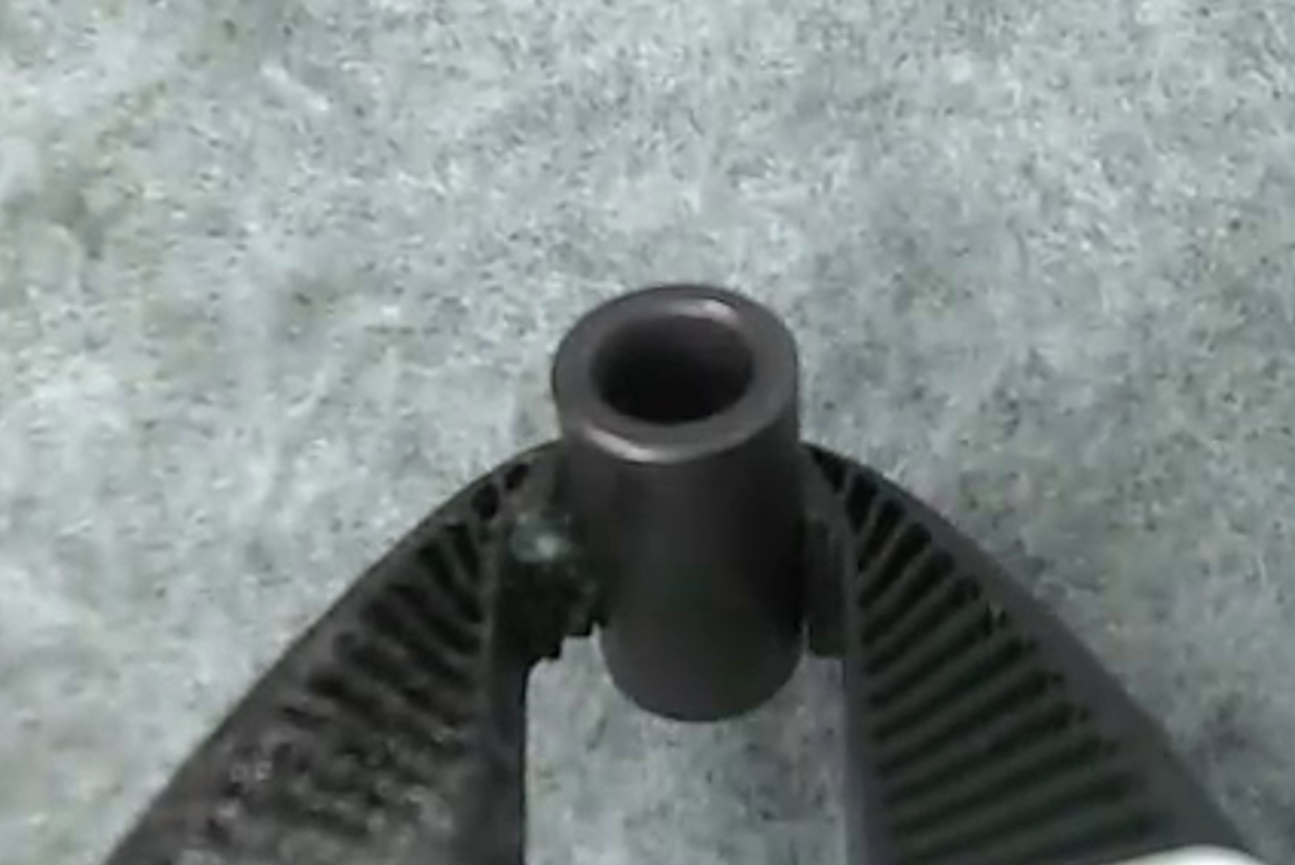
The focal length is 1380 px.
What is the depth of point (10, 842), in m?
0.133
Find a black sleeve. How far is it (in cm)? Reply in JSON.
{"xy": [682, 487], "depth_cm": 10.4}
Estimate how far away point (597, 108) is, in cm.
15.6
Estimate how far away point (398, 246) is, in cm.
15.1
